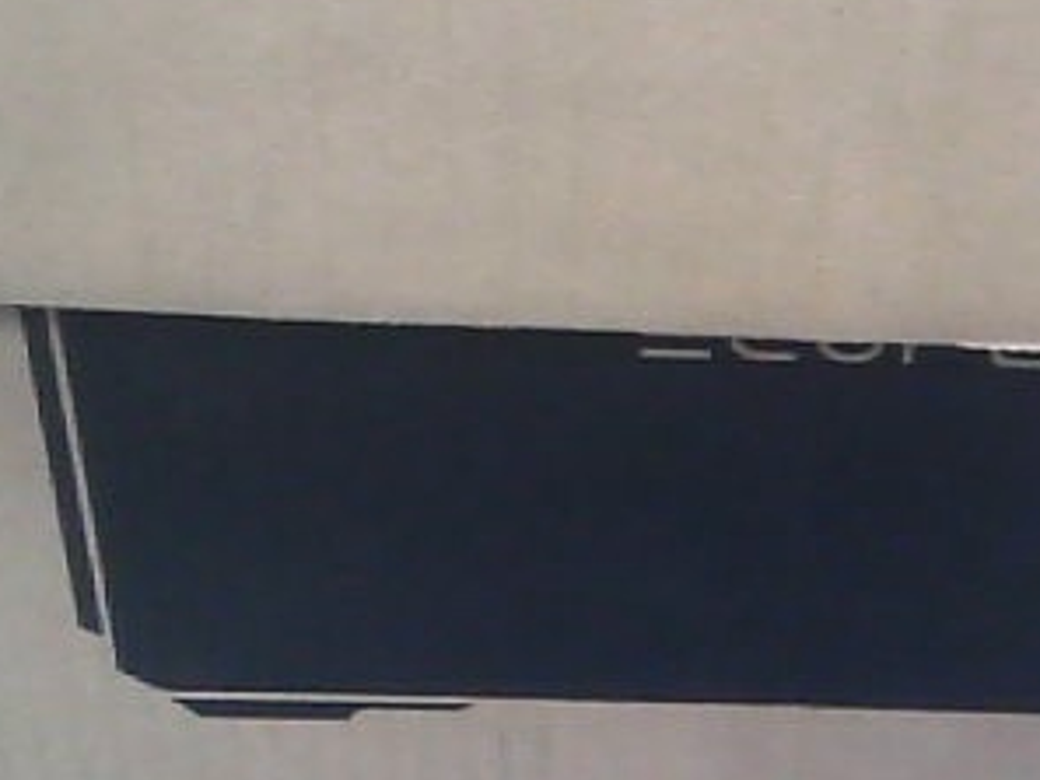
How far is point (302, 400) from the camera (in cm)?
24.5
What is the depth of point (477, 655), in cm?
26.9
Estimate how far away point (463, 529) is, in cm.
25.7
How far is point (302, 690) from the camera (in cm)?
27.3
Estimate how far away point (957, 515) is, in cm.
25.5
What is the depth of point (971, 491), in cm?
25.3
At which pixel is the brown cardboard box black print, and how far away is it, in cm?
(432, 334), 24.0 cm
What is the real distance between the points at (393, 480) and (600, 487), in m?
0.030
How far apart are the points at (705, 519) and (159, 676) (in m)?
0.091
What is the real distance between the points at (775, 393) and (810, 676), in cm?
5.2
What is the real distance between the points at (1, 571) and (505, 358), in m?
0.086
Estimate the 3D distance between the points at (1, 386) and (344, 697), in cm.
7.2
